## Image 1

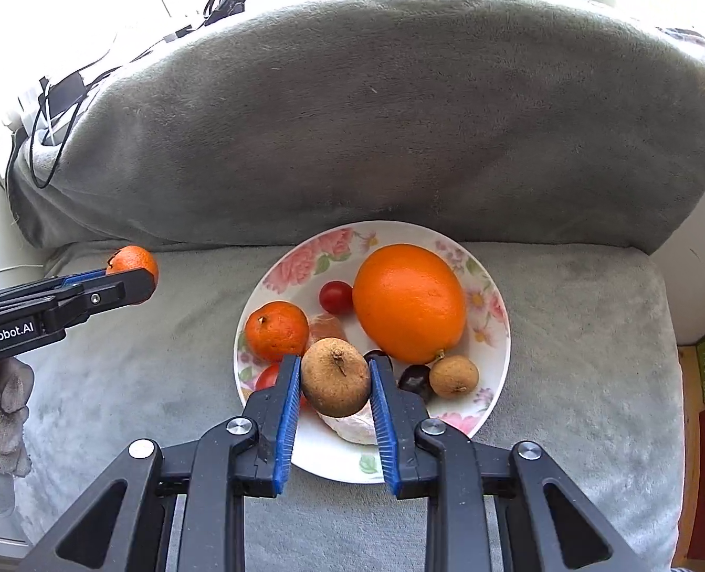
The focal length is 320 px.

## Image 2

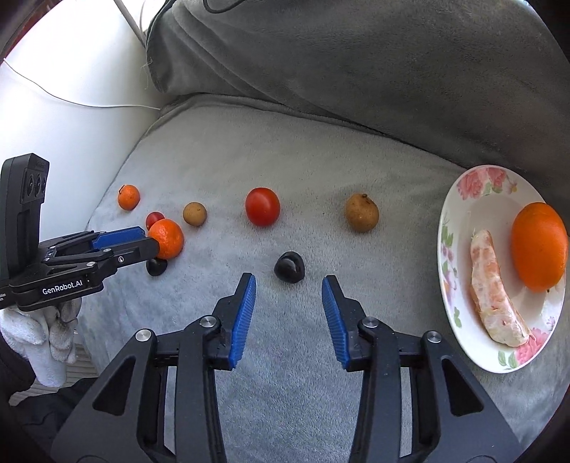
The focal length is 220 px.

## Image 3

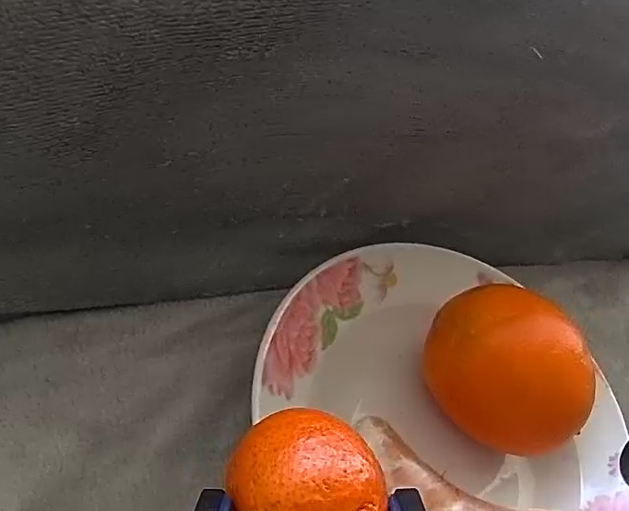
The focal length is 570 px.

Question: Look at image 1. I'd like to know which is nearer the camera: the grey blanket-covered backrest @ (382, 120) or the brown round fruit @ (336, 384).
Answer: the brown round fruit

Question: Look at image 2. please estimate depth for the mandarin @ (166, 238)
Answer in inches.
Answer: about 7.6 inches

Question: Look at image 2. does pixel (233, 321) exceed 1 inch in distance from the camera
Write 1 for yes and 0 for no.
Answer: 1

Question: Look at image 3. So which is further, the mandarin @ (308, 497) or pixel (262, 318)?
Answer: pixel (262, 318)

